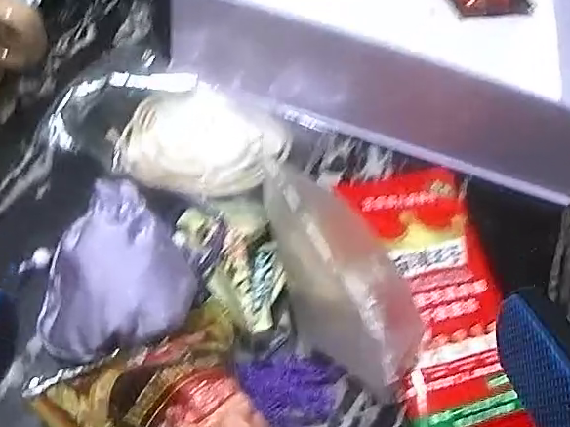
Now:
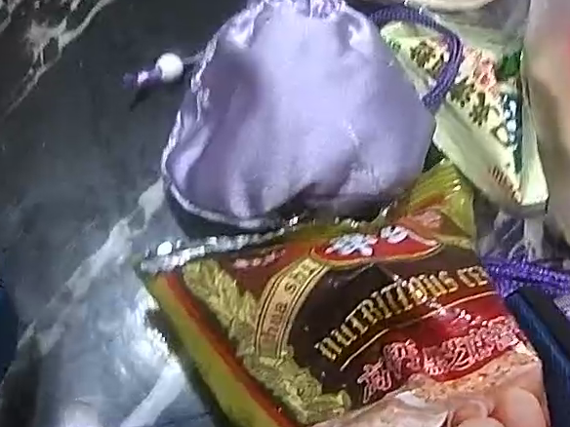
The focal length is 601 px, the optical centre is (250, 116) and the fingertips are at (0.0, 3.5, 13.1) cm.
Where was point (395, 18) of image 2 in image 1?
[190, 206]
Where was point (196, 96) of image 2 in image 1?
[53, 280]
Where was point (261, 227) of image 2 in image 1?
[92, 359]
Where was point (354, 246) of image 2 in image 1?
[136, 359]
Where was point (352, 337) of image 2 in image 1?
[145, 409]
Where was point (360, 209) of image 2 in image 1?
[150, 340]
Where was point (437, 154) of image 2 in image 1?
[210, 300]
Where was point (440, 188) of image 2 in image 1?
[211, 316]
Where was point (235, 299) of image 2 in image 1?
[76, 401]
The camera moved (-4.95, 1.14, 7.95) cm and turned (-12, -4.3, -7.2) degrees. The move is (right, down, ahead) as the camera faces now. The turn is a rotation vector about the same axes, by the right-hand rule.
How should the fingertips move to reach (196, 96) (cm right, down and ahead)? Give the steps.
Match in image 1: (53, 280)
Lens distortion: too large to triangulate
Depth by eye ≈ 14.3 cm
Right of the camera = (x − centre x) × depth ÷ focal length = (196 − 250) × 14.3 ÷ 601 = -1.3 cm
Down from the camera = (y − centre y) × depth ÷ focal length = (96 − 116) × 14.3 ÷ 601 = -0.5 cm
From the fingertips = (right, down, depth) − fingertips = (-1.3, -0.5, 14.3) − (0.0, 3.5, 13.1) = (-1.3, -4.0, 1.2) cm
Would closing now pinch that exact spot? no
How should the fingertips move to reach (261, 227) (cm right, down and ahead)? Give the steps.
Match in image 1: (92, 359)
Lens distortion: too large to triangulate
Depth by eye ≈ 12.7 cm
Right of the camera = (x − centre x) × depth ÷ focal length = (261 − 250) × 12.7 ÷ 601 = 0.2 cm
Down from the camera = (y − centre y) × depth ÷ focal length = (227 − 116) × 12.7 ÷ 601 = 2.3 cm
From the fingertips = (right, down, depth) − fingertips = (0.2, 2.3, 12.7) − (0.0, 3.5, 13.1) = (0.2, -1.2, -0.4) cm
Would closing now pinch that exact spot? maybe
